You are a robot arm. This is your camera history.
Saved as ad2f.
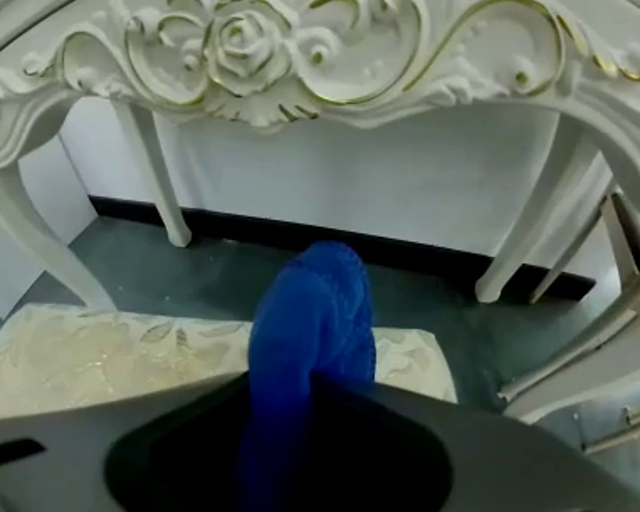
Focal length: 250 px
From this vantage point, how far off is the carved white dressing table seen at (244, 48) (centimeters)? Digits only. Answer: 7.9
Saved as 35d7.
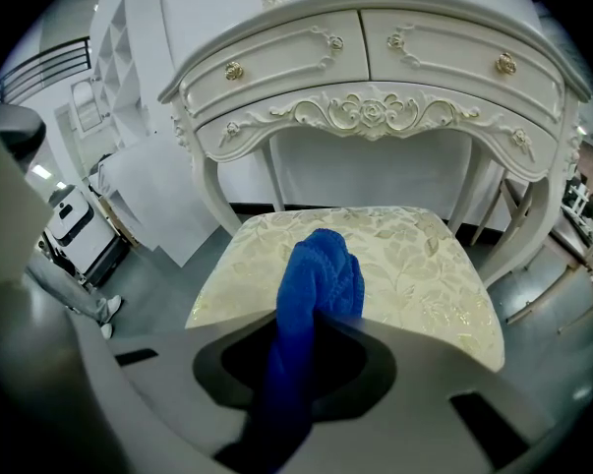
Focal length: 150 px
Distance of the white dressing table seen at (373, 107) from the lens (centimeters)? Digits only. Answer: 15.6
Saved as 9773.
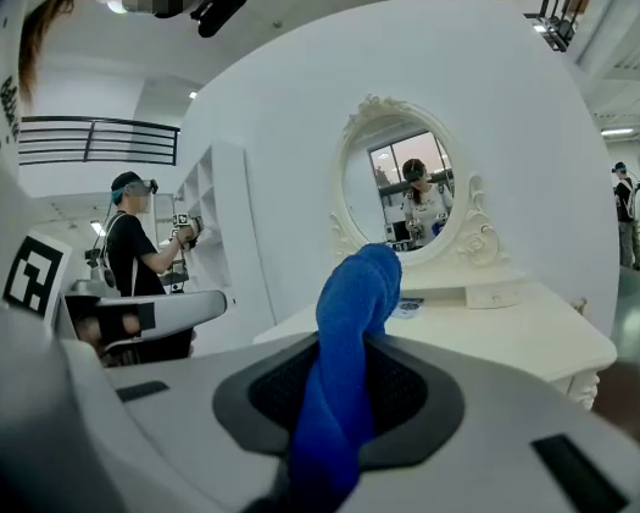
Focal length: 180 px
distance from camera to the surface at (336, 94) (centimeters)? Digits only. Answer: 70.6
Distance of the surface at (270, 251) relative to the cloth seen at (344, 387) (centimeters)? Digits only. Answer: 118.1
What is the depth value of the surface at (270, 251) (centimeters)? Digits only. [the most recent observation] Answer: 120.8
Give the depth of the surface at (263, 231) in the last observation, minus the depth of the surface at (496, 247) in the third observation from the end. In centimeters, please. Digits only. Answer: 57.9
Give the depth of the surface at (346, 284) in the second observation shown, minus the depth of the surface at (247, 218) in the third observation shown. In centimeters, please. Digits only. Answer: -114.0
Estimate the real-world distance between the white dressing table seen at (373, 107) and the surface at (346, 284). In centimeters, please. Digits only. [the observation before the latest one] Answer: 23.7
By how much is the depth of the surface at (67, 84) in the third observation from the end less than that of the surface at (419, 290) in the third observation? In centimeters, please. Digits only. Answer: 46.0
